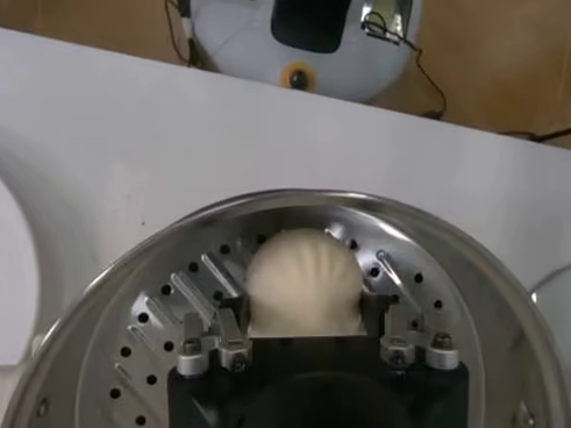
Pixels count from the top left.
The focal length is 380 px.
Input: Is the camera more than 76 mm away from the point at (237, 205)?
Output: Yes
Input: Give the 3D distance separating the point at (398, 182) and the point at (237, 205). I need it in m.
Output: Approximately 0.278 m.
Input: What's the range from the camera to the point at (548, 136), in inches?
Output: Estimated at 44.0 in.
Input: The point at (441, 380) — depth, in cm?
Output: 14.0 cm or so.
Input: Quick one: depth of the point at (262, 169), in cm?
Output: Approximately 40.2 cm.
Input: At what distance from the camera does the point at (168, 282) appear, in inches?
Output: Around 9.8 in.
